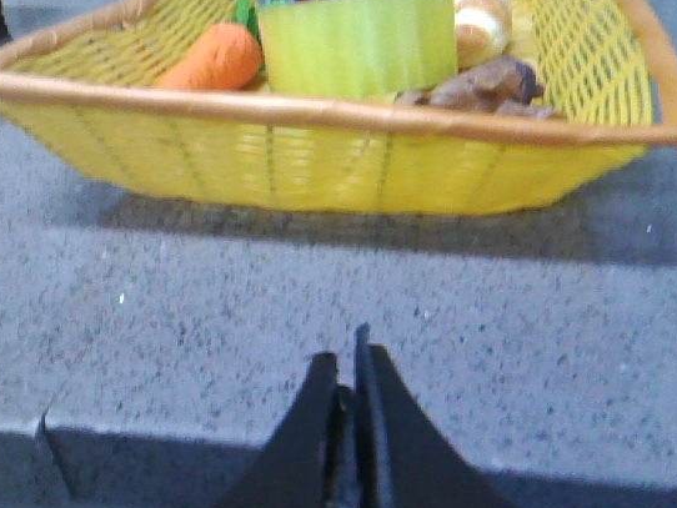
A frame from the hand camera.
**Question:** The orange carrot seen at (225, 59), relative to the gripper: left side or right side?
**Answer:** Left

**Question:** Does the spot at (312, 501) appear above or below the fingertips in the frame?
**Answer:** Below

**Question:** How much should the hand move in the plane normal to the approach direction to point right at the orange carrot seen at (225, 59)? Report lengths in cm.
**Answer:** 7.3 cm left, 3.7 cm up

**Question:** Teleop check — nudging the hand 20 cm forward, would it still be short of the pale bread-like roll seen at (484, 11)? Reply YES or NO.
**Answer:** YES

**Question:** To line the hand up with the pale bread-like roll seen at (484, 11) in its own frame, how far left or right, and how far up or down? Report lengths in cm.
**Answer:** 8.8 cm right, 6.2 cm up

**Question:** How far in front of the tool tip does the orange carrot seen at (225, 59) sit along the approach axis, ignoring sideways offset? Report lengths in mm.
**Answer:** About 282 mm

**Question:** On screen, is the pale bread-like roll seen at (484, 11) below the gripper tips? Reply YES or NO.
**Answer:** NO

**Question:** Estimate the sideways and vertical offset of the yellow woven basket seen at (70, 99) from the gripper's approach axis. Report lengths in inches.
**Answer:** 4.2 in left, 1.3 in up

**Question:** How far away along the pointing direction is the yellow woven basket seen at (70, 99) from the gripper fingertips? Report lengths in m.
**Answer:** About 0.141 m

